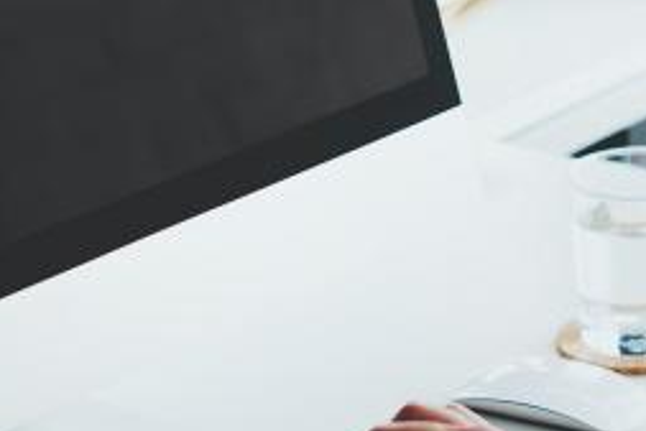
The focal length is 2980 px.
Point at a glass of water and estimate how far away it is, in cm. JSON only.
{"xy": [637, 248], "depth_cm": 175.9}
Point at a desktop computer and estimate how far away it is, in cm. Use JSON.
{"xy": [6, 54], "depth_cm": 155.3}
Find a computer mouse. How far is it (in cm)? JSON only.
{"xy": [560, 396], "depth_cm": 166.8}
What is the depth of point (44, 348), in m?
1.562
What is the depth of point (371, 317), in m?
1.830
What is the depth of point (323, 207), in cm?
170.0
